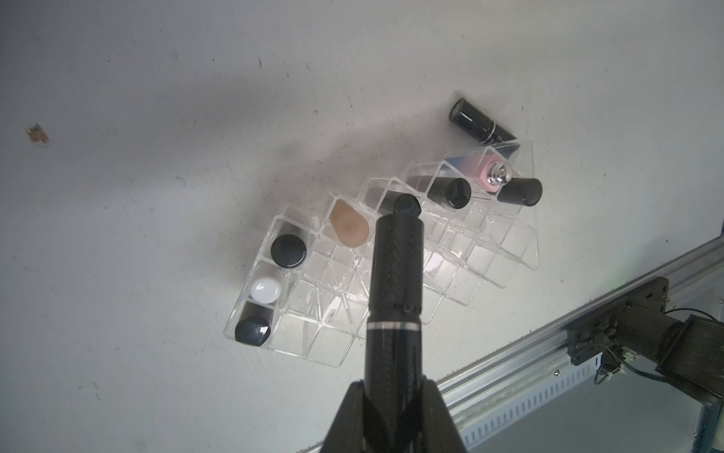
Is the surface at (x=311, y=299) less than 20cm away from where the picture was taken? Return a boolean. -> False
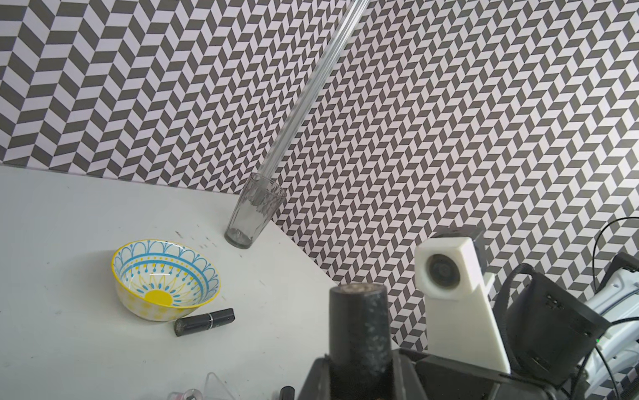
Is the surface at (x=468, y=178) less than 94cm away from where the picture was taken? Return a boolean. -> True
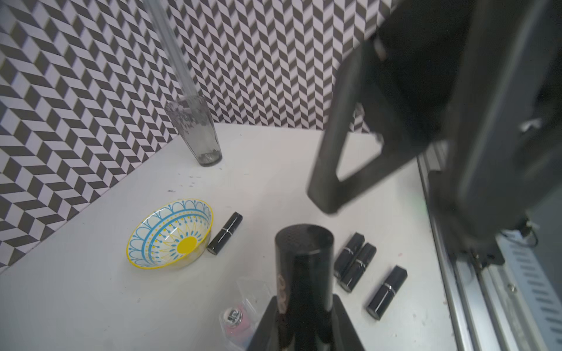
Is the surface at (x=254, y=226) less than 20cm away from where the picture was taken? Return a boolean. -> False
